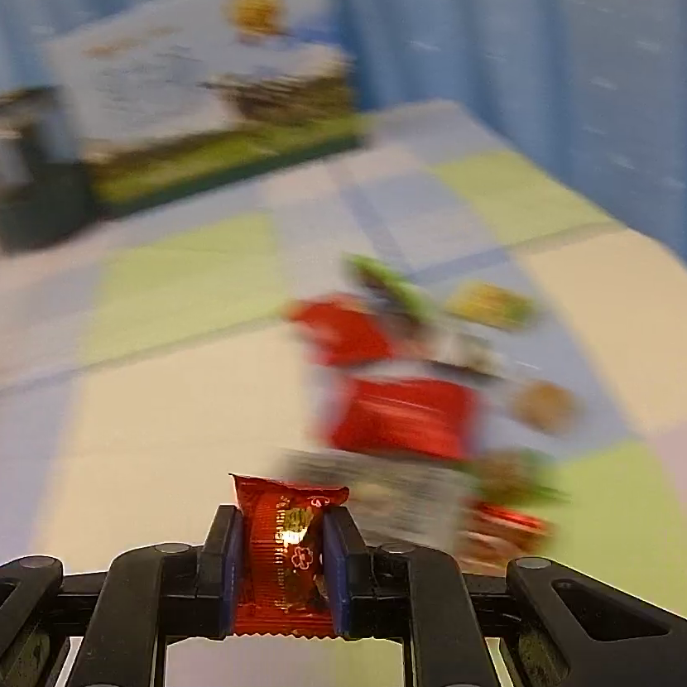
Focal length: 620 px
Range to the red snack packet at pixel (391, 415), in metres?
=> It's 0.262 metres away.
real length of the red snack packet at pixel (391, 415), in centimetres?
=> About 5.6 centimetres.
